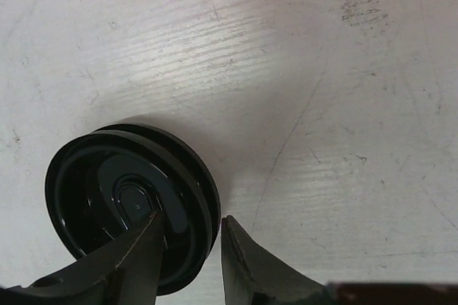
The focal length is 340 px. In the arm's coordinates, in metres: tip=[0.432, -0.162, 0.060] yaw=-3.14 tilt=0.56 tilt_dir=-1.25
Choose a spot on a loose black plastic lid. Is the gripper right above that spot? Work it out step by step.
Loose black plastic lid: pixel (93, 191)
Spot straight below the gripper: (192, 217)
Offset right in the picture ≈ -0.059 m
Offset up in the picture ≈ 0.001 m
Picture right, in the arm's axes = (cos(yaw), sin(yaw)) = (cos(-3.14), sin(-3.14)) = (-1.000, -0.002)
Picture up, in the arm's axes = (-sin(yaw), cos(yaw)) = (0.002, -1.000)
Move = offset right * picture right + offset up * picture up = -0.059 * (-1.000, -0.002) + 0.001 * (0.002, -1.000) = (0.059, -0.001) m
Target = tip + move = (0.432, -0.162) + (0.059, -0.001) = (0.491, -0.163) m
Distance to move = sqrt(0.059^2 + (-0.001)^2) = 0.059 m
Lined up (within 0.02 m)? 0.059 >= 0.02, so no
